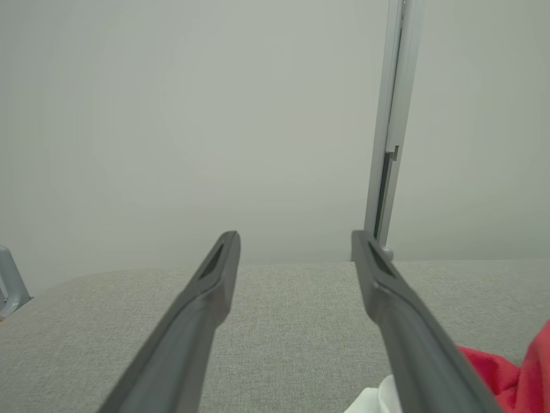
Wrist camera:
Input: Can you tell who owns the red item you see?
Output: No, the photo can't show that.
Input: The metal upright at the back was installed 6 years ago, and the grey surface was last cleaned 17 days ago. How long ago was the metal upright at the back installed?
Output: It was installed 6 years ago.
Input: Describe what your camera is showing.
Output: Two dark grey gripper fingers reach forward over a grey, fabric-like surface, with a plain pale wall or panel behind it. A metal upright stands at the back, right of centre. In the lower right corner there is some red material next to a white object, both only partly in view.
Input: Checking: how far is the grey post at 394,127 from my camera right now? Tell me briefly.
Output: From the viewpoint of this photo, the grey post at 394,127 is 24.7 in away.
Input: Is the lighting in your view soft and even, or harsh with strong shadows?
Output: Soft and even
